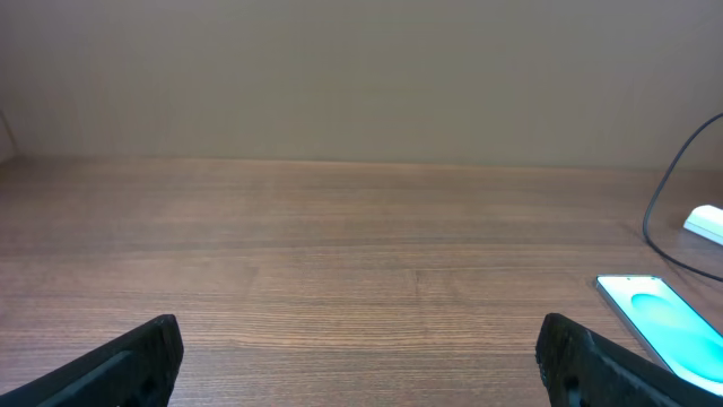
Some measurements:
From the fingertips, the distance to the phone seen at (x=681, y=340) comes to 355 millimeters.
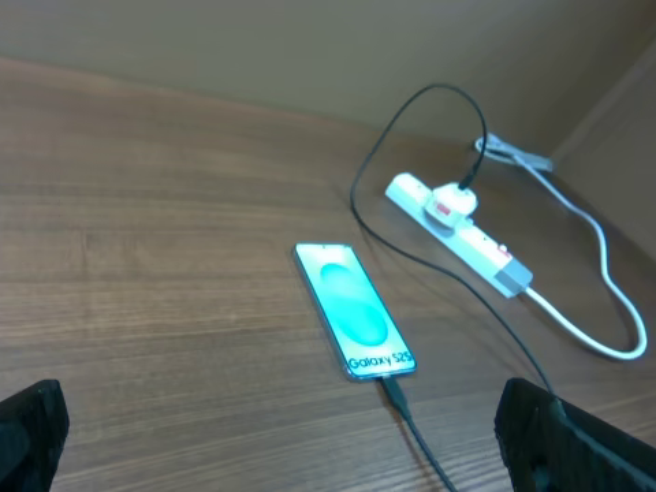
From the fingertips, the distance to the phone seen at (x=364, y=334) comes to 295 millimeters.
